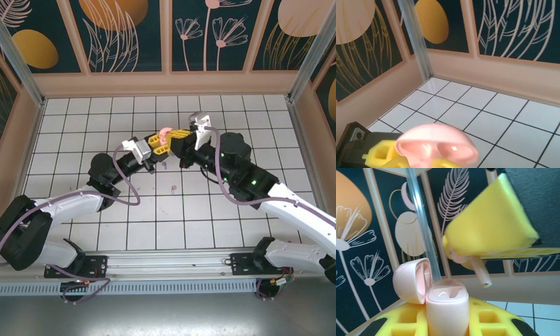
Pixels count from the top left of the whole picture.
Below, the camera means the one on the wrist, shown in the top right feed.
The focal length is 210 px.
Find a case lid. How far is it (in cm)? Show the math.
Pixel: (436, 147)
Endpoints: (395, 147), (473, 144)
Size in pixels = sqrt((473 - 395)**2 + (147 - 144)**2) = 78 px
Actual size ~ 4.5 cm
Distance = focal length * actual size / size in pixels = 210 * 4.5 / 78 = 12.1 cm
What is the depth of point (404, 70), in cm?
88.2
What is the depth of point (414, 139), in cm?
11.7
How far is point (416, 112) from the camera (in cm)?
73.0
